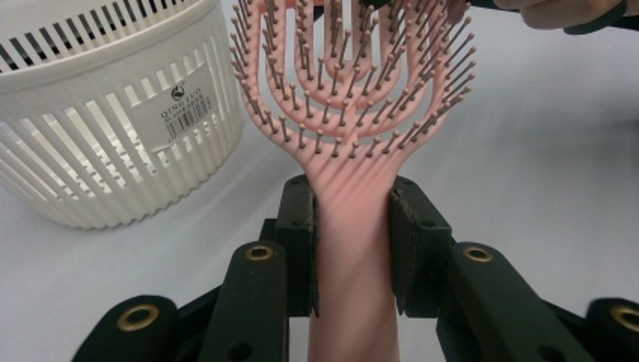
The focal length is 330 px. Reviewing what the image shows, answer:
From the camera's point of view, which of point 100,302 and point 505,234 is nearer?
point 100,302

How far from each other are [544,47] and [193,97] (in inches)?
13.88

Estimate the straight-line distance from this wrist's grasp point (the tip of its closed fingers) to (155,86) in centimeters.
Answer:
10.8

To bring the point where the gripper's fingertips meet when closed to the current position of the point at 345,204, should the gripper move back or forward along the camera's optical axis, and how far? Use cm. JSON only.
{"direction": "back", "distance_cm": 2.4}

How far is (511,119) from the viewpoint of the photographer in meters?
0.258

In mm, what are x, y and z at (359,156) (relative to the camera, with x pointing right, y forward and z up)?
(11, 88, 7)

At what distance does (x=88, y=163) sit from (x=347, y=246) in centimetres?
19.1

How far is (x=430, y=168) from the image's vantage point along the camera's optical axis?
8.90 inches

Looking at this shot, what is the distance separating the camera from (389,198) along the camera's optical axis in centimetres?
9.3

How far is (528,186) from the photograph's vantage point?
0.699ft

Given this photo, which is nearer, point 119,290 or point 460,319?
point 460,319

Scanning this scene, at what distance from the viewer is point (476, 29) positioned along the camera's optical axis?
0.366m

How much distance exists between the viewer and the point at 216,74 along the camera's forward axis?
188mm

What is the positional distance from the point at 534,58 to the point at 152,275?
0.378 m

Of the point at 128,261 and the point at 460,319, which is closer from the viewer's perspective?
the point at 460,319

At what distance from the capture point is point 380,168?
0.293ft

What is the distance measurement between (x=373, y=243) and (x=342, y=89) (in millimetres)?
42

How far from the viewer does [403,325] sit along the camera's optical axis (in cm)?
15.8

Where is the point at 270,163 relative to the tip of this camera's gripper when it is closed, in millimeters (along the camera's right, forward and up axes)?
(-44, 118, 20)

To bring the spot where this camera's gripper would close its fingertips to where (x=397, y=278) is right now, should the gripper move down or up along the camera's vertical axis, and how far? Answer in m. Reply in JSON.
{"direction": "down", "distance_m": 0.018}

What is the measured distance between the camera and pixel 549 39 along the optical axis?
0.346 metres

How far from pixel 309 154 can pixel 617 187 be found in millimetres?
231

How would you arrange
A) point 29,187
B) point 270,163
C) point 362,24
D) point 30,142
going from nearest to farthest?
point 362,24
point 30,142
point 29,187
point 270,163

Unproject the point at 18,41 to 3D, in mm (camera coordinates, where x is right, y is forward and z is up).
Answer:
(-187, 203, 87)

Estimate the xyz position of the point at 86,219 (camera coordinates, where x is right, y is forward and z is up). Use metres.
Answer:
(-0.135, 0.188, -0.022)

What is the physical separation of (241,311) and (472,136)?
23.8 centimetres

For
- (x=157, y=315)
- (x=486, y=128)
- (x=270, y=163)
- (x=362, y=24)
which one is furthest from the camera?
(x=486, y=128)
